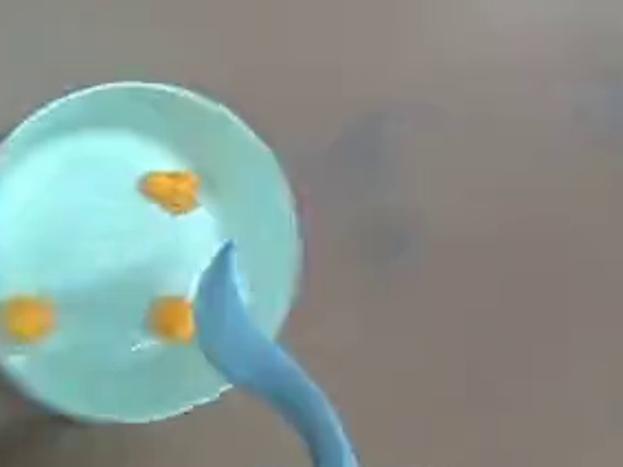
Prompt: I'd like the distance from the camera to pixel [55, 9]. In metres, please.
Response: 0.332 metres

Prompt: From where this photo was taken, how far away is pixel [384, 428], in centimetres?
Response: 41.8 centimetres

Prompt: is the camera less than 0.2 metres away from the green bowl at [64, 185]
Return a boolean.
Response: False

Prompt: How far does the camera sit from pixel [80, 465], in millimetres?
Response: 341 millimetres

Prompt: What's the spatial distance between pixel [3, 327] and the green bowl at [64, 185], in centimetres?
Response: 5.7 centimetres

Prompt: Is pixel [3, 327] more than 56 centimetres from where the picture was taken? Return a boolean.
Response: False

